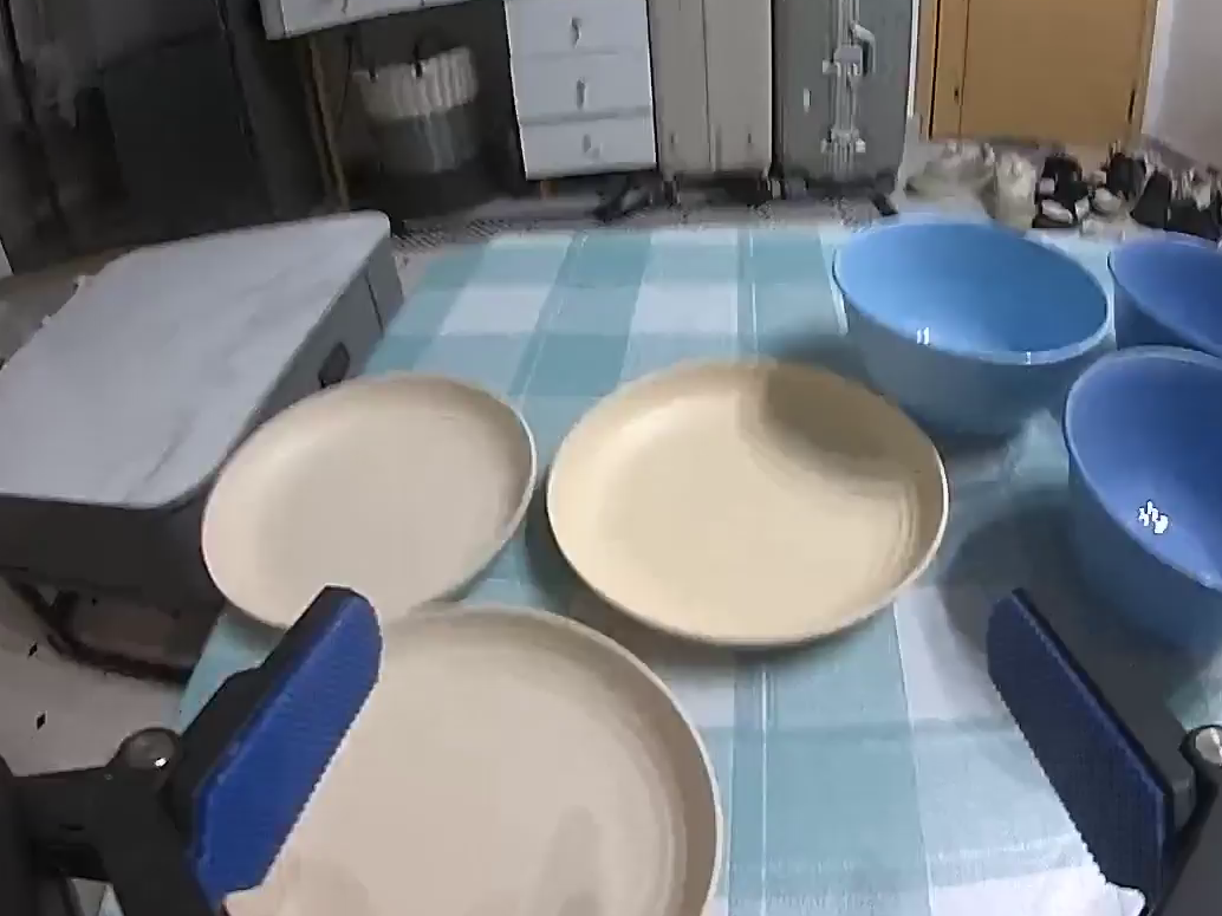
To be horizontally centred in the photo, the large bowl at column 1178, row 291 would need to move left.
camera-frame move from the large bowl at column 1178, row 291 to the blue bowl at column 969, row 323: 6.7 inches to the left, 1.0 inches down and 0.9 inches forward
Toward the blue bowl at column 969, row 323, the cream plate at column 739, row 504 needs a camera-frame move of 6.5 inches to the right, 4.0 inches up and 3.6 inches forward.
